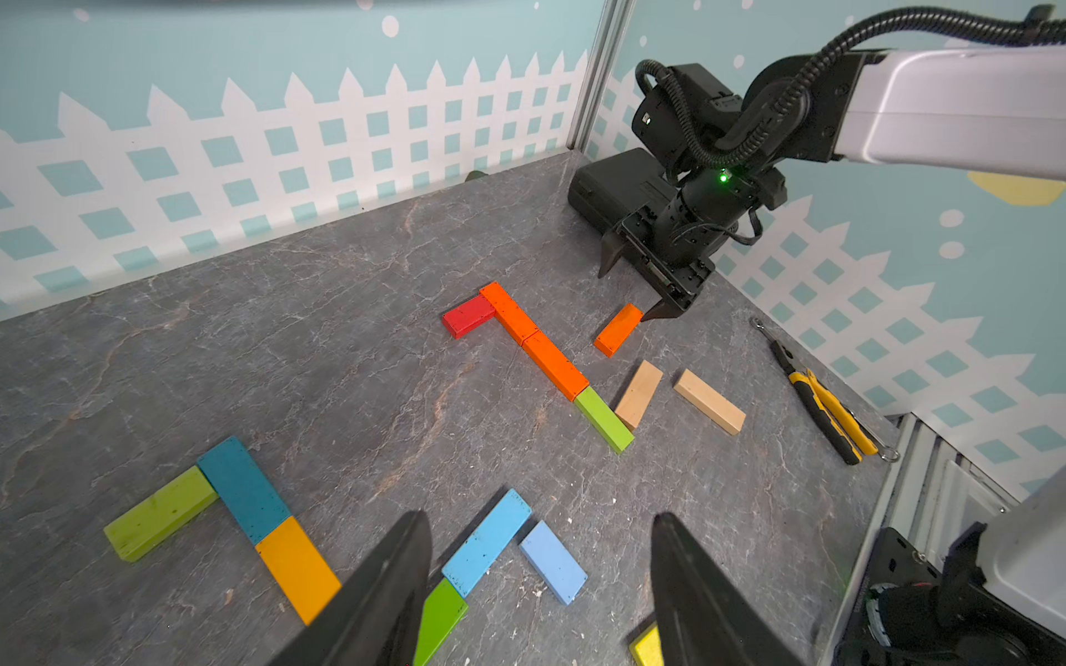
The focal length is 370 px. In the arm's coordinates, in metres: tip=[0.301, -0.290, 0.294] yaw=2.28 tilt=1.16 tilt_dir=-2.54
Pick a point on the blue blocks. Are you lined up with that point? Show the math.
Blue blocks: at (487, 543)
Where the gripper would land if lowered vertically: (465, 607)
Gap right in the picture ≈ 0.014 m
Gap up in the picture ≈ 0.044 m
Picture right, in the arm's axes = (cos(yaw), sin(yaw)) = (cos(2.28), sin(2.28)) = (-0.651, 0.759)
Picture up, in the arm's axes = (-sin(yaw), cos(yaw)) = (-0.759, -0.651)
Move = gap right * picture right + gap up * picture up = 0.014 * (-0.651, 0.759) + 0.044 * (-0.759, -0.651) = (-0.043, -0.018) m
New position = tip + move = (0.301, -0.290) + (-0.043, -0.018) = (0.258, -0.308) m
Distance to move = sqrt((-0.043)^2 + (-0.018)^2) = 0.047 m
Lined up (within 0.02 m)? 0.047 >= 0.02, so no
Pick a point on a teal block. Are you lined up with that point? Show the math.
Teal block: at (241, 490)
Where the gripper would land if lowered vertically: (465, 607)
Gap right in the picture ≈ -0.191 m
Gap up in the picture ≈ 0.073 m
Picture right, in the arm's axes = (cos(yaw), sin(yaw)) = (cos(2.28), sin(2.28)) = (-0.651, 0.759)
Picture up, in the arm's axes = (-sin(yaw), cos(yaw)) = (-0.759, -0.651)
Move = gap right * picture right + gap up * picture up = -0.191 * (-0.651, 0.759) + 0.073 * (-0.759, -0.651) = (0.069, -0.192) m
New position = tip + move = (0.301, -0.290) + (0.069, -0.192) = (0.370, -0.482) m
Distance to move = sqrt(0.069^2 + (-0.192)^2) = 0.204 m
Lined up (within 0.02 m)? 0.204 >= 0.02, so no
